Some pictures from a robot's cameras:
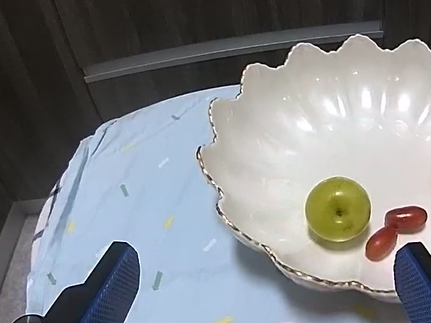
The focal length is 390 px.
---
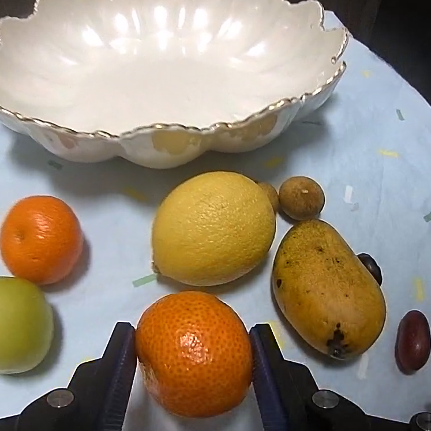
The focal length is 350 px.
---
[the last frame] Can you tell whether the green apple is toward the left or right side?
Left.
